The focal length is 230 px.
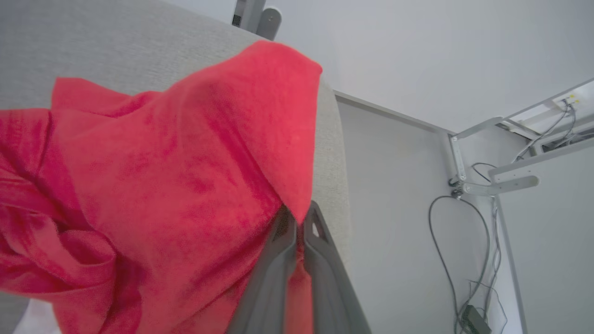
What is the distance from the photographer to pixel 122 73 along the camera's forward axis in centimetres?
20.8

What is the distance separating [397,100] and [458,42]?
252mm

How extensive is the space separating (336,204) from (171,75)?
0.745 ft

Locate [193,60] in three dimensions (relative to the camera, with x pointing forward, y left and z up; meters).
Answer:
(0.253, 0.114, 0.119)

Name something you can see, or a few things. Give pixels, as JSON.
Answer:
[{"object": "red garment", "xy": [176, 176]}]

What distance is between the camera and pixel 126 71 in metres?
0.211

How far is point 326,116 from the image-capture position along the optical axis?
12.96 inches

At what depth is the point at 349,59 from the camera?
0.651 meters

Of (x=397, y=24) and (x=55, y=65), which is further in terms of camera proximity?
(x=397, y=24)

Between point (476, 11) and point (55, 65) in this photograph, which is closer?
point (55, 65)

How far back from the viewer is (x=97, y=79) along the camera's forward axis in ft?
0.641

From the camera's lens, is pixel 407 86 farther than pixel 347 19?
Yes

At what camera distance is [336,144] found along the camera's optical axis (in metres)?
0.316

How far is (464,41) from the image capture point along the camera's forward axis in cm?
61.7

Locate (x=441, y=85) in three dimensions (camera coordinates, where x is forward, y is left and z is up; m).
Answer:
(0.761, -0.492, 0.278)

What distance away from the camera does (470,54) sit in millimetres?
653

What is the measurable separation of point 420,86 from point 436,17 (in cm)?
25.4

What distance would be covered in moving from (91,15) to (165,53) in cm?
7.8
